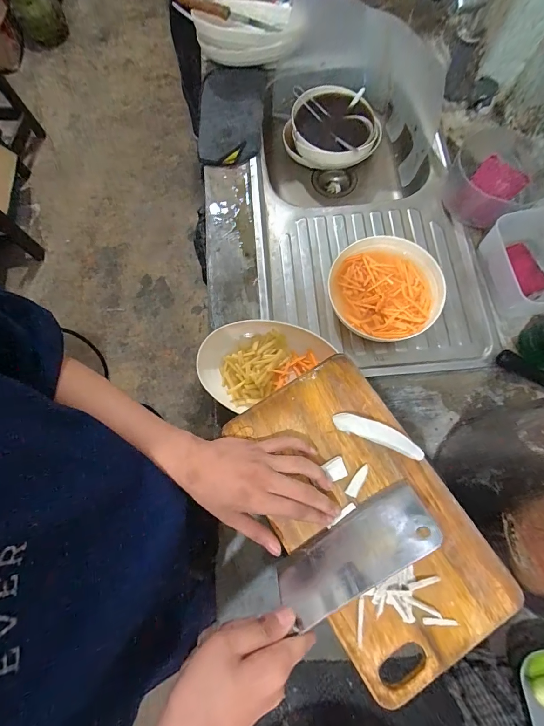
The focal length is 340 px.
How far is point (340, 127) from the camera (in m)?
0.754
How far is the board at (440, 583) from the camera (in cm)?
35.8
